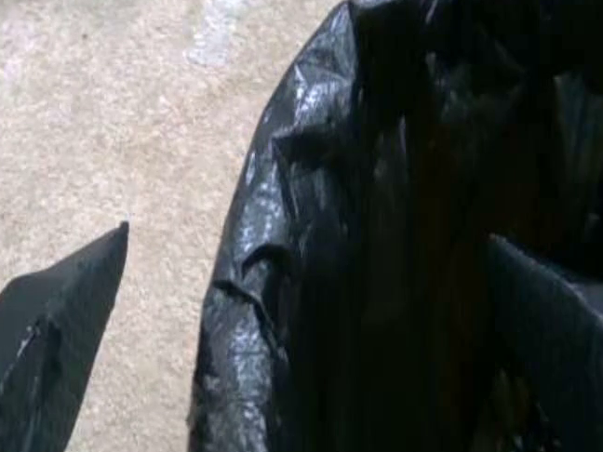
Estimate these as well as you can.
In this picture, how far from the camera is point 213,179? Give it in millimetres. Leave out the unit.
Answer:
453
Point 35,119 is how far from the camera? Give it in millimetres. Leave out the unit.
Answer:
464
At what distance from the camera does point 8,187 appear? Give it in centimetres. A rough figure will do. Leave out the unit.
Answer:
42
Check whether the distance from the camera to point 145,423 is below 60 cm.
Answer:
Yes.
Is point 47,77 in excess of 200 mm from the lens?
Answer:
Yes.
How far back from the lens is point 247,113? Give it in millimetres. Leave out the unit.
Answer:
500
